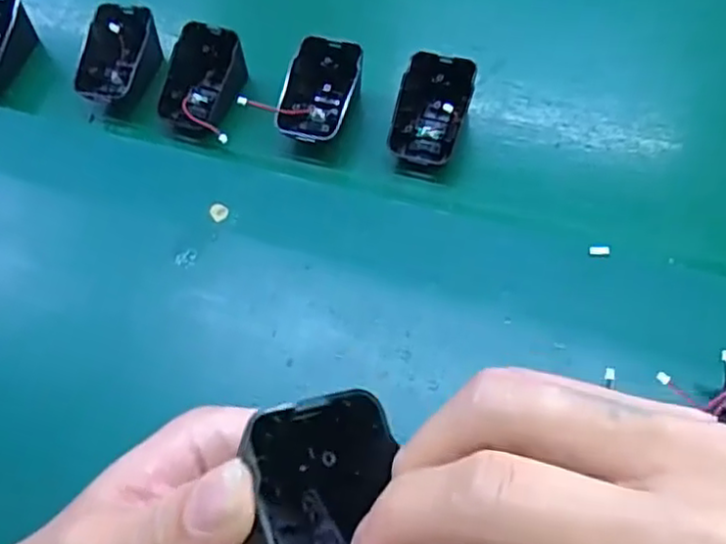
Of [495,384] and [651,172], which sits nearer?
[495,384]

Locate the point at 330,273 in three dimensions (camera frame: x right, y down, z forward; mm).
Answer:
(-18, 1, 385)

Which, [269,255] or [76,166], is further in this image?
[76,166]

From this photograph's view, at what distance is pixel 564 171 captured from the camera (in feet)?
1.366

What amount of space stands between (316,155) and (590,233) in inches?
7.25

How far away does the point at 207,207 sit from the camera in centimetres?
42.4

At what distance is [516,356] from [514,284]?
0.043 m

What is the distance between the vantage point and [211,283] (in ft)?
1.301

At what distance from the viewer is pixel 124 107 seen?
487 millimetres

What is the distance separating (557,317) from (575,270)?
31 millimetres

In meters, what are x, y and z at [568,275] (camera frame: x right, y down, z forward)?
(0.113, 0.002, 0.366)

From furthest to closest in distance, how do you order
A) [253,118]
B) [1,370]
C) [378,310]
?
1. [253,118]
2. [1,370]
3. [378,310]

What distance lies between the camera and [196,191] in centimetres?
43.5

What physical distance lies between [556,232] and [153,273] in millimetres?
237

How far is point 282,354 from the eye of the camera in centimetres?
36.7

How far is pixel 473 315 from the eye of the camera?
0.363m

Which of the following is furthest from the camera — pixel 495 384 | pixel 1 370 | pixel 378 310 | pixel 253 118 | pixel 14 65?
pixel 14 65

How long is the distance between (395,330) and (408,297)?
0.81 inches

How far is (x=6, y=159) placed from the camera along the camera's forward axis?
47.5cm

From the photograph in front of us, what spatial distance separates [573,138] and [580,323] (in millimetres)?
138

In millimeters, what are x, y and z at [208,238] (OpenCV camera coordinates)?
(-93, -20, 412)

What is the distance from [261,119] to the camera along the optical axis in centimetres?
45.1

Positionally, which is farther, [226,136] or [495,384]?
[226,136]
